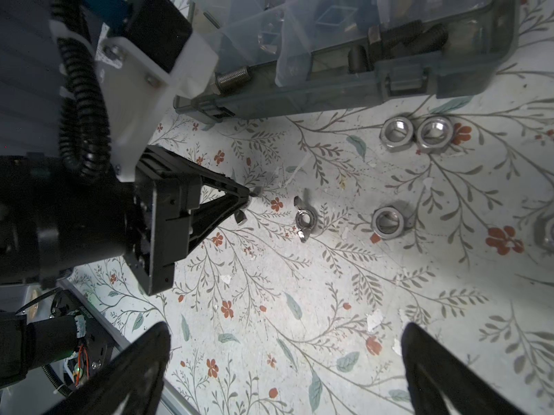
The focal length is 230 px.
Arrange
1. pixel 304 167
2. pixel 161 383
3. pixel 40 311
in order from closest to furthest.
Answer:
1. pixel 161 383
2. pixel 304 167
3. pixel 40 311

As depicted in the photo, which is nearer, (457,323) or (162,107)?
(162,107)

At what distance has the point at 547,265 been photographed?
138 mm

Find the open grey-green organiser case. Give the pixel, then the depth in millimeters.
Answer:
(361, 88), 168 millimeters

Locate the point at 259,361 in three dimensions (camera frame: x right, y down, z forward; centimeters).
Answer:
(-1.7, 14.3, 23.6)

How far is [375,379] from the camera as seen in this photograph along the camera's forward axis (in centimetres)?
18.1

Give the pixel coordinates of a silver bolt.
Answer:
(233,77)

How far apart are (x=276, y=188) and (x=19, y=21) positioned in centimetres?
66.7

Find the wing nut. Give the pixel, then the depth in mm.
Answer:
(303, 217), 227 mm

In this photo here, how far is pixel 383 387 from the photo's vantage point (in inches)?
6.99

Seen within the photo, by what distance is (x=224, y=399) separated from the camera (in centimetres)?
25.3

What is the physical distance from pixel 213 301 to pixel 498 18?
33.7cm

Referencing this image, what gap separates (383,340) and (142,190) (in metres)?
0.195

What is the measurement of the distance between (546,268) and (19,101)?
0.844 meters

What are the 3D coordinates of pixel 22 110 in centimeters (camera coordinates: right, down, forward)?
(-54.7, -19.7, 51.9)

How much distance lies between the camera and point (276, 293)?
235 millimetres

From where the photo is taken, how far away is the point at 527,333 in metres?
0.140

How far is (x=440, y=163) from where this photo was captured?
17.2 cm

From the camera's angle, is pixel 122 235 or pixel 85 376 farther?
pixel 85 376

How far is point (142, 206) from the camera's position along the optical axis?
13.2cm
